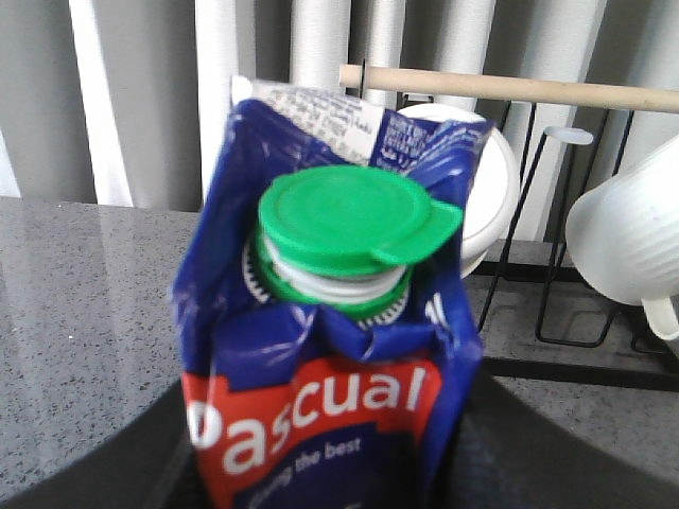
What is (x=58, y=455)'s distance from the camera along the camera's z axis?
0.268m

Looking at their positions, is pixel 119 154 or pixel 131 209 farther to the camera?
pixel 131 209

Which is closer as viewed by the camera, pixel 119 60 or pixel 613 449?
pixel 613 449

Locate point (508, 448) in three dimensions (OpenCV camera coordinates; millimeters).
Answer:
(23, 29, 71)

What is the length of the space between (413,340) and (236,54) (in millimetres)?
408

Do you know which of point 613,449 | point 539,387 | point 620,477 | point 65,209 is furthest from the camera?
point 65,209

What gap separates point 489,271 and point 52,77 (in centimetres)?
43.3

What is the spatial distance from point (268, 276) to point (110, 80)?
43.4 centimetres

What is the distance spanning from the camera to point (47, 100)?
49.0 centimetres

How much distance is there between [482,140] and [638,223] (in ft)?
0.723

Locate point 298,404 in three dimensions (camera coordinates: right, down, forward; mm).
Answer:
(-6, 25, 76)

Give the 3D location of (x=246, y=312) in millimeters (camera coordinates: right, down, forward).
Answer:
(-13, 12, 74)

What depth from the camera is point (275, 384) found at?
7.1 cm

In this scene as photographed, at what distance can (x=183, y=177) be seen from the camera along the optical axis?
52.3 centimetres

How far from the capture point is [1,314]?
14.40 inches

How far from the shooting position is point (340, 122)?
9.9 cm

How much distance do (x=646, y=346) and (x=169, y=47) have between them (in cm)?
45.1

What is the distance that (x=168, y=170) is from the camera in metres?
0.510

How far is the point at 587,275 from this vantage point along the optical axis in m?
0.330

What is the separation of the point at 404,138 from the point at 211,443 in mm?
64

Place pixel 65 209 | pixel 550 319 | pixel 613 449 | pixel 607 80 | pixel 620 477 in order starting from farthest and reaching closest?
pixel 65 209 → pixel 607 80 → pixel 550 319 → pixel 613 449 → pixel 620 477

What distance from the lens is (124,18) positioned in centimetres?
43.3

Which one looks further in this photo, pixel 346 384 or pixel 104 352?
pixel 104 352
